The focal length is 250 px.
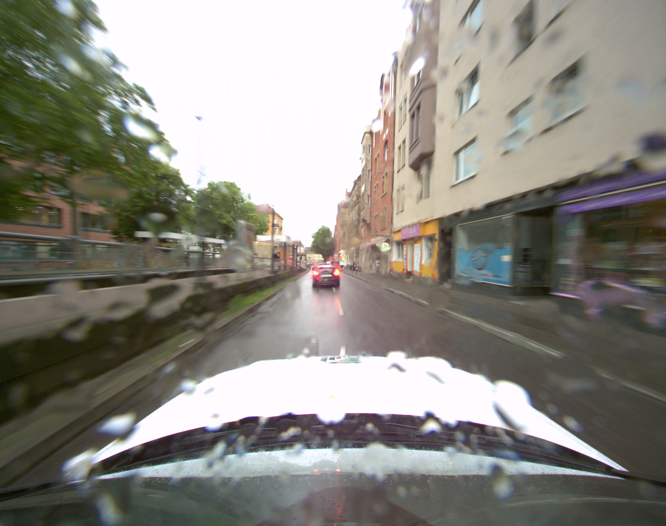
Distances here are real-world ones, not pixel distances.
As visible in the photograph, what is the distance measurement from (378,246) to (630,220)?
20.7 metres

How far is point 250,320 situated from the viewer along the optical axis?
6.95m

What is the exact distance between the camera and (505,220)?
9085mm

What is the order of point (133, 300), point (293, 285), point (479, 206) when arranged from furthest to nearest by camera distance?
point (293, 285)
point (479, 206)
point (133, 300)

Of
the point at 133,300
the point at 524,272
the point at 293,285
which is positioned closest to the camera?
the point at 133,300

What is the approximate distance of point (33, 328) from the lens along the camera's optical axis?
8.53 ft

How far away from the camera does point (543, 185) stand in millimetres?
6648

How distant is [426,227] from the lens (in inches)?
574

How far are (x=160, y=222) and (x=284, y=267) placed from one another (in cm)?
1823

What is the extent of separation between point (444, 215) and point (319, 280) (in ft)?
25.4

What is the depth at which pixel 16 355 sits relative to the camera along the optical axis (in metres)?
2.16

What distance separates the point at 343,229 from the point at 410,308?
54650mm

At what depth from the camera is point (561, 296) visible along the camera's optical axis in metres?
6.35

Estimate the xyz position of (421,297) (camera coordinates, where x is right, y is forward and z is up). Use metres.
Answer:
(3.36, 9.99, -1.42)

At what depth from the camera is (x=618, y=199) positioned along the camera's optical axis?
5.21 m

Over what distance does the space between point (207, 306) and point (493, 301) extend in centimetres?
878

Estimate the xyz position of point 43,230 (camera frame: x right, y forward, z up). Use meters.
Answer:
(-30.47, 25.83, 3.18)

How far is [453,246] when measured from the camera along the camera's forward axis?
11.6 meters

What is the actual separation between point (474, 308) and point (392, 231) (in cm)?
1489

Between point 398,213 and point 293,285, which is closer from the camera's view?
point 293,285

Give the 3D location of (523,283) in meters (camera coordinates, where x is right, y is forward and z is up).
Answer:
(6.84, 9.20, -0.79)

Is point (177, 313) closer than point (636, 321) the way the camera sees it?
Yes
